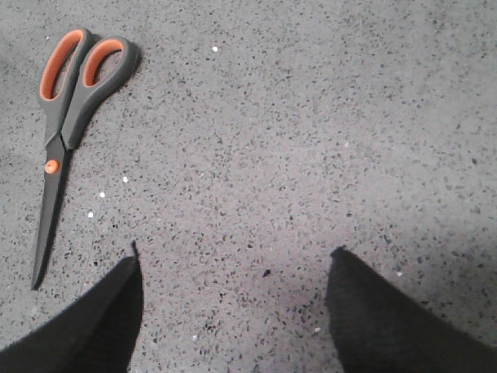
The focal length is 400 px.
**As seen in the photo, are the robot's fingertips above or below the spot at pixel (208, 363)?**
above

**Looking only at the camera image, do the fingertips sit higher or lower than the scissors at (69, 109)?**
lower

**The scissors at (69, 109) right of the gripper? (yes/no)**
no

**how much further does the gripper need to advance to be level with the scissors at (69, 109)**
0.196 m

